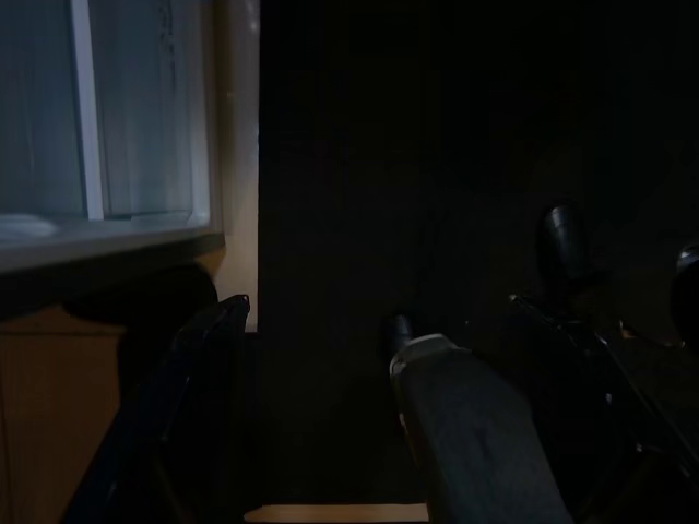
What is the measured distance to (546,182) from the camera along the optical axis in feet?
2.12

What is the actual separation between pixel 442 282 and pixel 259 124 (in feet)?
1.12

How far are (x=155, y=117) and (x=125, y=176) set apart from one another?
3.02 inches

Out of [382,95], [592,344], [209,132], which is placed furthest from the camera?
[382,95]

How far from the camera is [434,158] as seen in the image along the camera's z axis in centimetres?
63.8

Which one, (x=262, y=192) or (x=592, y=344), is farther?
(x=262, y=192)

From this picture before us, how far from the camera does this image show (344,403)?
0.66 meters

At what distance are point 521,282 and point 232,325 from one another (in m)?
0.61

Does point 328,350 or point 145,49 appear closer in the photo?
point 145,49

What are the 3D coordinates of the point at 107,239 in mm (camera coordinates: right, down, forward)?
(-160, -13, 285)

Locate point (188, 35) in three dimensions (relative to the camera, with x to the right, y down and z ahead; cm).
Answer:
(-16.3, -22.0, 43.1)

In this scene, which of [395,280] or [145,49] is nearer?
[145,49]

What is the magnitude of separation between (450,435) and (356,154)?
0.52 m

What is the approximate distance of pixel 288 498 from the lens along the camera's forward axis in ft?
2.19

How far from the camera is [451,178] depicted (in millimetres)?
640

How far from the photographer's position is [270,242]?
2.034 ft

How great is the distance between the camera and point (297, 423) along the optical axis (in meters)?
0.66

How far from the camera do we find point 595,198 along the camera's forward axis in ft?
2.12

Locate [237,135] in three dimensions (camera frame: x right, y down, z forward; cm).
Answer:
(-14.8, -15.7, 56.0)

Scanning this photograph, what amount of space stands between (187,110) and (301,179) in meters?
0.20

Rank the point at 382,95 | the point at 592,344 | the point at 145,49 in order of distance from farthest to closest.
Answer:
the point at 382,95
the point at 145,49
the point at 592,344

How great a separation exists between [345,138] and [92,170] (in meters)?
0.39

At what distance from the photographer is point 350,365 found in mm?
654
